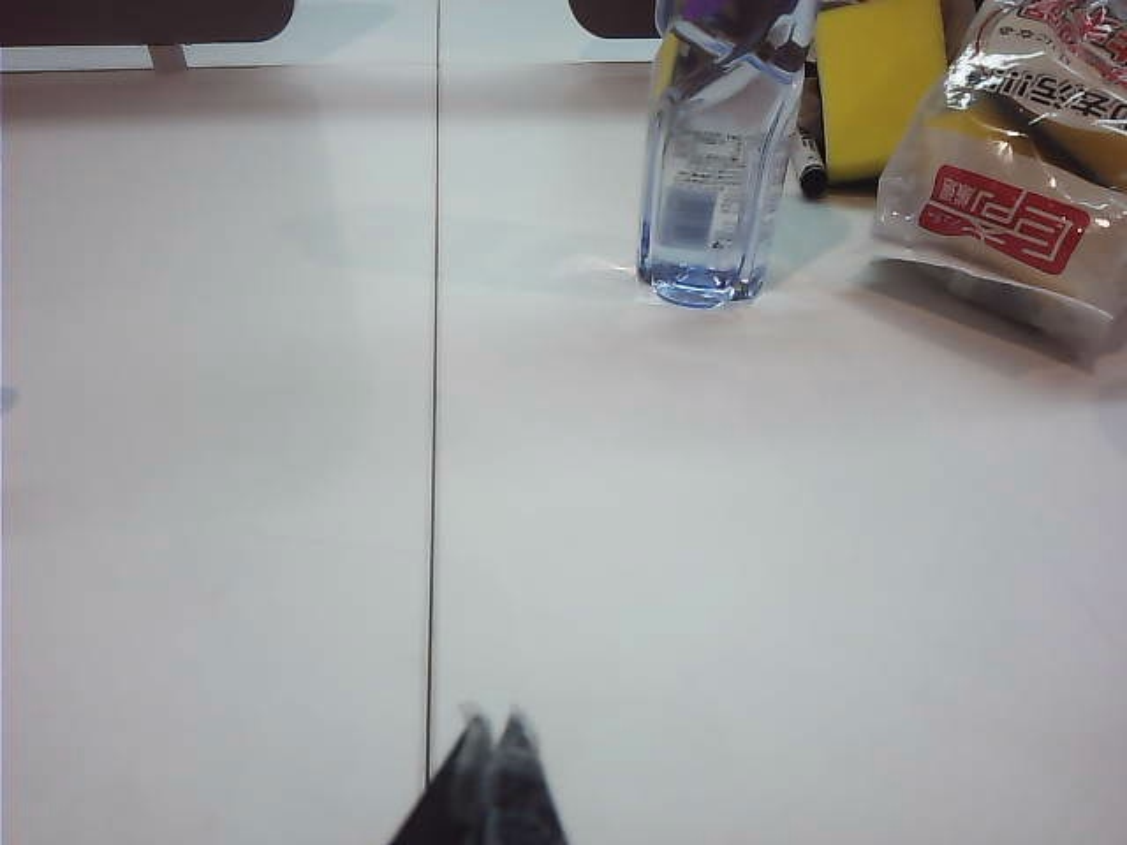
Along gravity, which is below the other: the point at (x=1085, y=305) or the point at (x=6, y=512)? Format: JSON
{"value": "point at (x=6, y=512)"}
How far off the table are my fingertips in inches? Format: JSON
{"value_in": 4.1}
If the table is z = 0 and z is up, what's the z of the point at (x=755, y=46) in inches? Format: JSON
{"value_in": 4.2}
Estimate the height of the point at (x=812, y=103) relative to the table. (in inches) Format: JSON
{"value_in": 1.2}
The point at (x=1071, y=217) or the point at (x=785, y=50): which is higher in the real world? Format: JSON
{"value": "point at (x=785, y=50)"}
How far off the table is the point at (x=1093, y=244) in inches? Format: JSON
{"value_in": 2.0}
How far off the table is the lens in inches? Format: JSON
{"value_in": 7.7}
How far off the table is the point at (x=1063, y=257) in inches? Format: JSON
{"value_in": 1.7}
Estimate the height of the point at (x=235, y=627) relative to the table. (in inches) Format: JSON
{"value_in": 0.0}
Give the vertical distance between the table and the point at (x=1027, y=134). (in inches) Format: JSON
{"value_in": 2.9}
